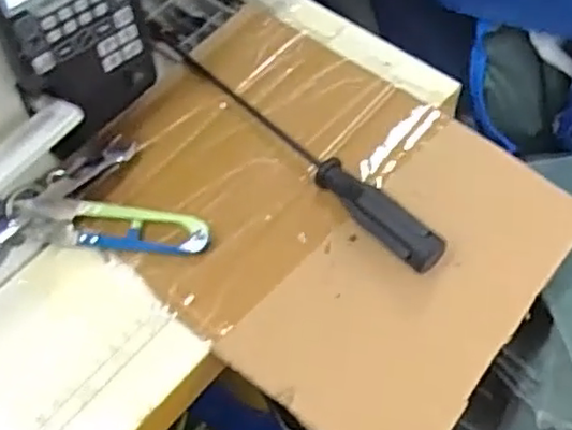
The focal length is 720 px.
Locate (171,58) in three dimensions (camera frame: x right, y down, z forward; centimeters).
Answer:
(-7.9, -10.8, 49.6)

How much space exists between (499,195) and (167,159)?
20.6 centimetres

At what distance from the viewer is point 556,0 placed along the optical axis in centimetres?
53.2

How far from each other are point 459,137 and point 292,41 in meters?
0.136

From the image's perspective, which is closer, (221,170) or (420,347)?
(420,347)

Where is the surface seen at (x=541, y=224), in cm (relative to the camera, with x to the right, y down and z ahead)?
(15.2, 0.5, 42.6)

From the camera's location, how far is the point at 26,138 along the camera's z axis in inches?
15.25

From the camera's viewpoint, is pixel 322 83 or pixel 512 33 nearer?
pixel 322 83

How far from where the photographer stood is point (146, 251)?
0.423 metres

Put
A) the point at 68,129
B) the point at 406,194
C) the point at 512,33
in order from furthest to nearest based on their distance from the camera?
1. the point at 512,33
2. the point at 406,194
3. the point at 68,129

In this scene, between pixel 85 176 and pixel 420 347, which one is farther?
pixel 85 176

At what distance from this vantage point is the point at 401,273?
41.2cm

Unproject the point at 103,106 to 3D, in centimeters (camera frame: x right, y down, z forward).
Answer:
(-11.6, -6.9, 46.0)

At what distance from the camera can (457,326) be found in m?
0.398

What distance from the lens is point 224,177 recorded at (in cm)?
44.2

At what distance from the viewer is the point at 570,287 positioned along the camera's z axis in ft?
1.549

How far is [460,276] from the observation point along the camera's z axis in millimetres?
410

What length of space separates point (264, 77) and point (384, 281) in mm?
163

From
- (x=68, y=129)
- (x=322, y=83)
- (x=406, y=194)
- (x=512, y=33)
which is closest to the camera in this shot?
(x=68, y=129)

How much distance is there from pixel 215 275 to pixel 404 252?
108 mm

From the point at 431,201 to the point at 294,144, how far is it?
0.092 m

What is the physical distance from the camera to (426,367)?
0.390 meters

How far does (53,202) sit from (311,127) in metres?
0.166
